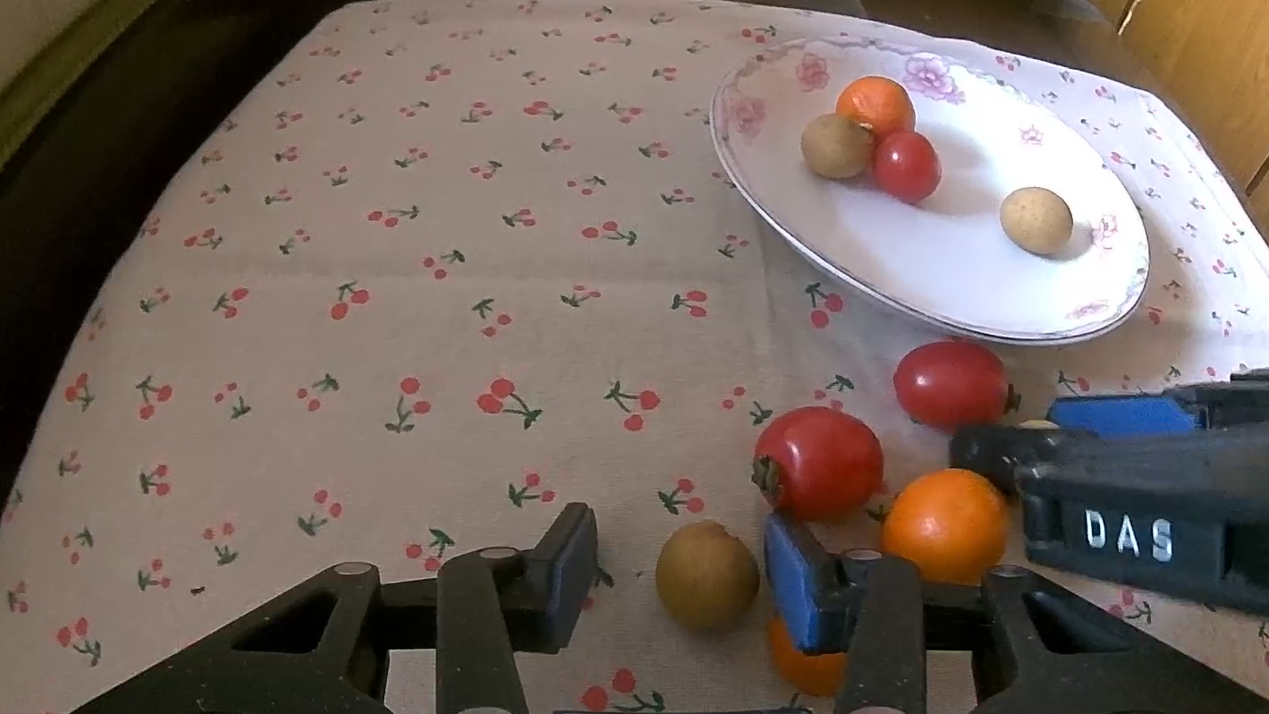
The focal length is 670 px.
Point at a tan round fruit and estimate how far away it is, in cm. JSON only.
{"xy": [709, 577], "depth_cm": 15.0}
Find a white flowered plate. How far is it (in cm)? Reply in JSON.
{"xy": [943, 261], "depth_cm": 24.1}
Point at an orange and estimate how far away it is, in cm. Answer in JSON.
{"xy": [873, 100], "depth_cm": 25.2}
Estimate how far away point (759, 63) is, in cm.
26.3
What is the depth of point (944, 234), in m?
0.250
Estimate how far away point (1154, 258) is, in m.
0.271
